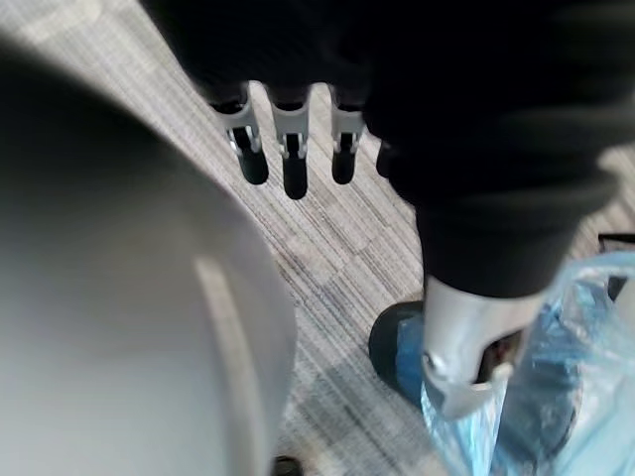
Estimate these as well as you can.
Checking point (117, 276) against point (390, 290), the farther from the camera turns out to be point (390, 290).
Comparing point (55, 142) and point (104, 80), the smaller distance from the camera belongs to point (55, 142).
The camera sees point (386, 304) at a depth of 59.2cm.
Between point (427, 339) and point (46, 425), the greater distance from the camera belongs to point (46, 425).
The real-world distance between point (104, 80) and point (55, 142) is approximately 51.9cm.
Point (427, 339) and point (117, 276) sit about 13.9cm from each other.
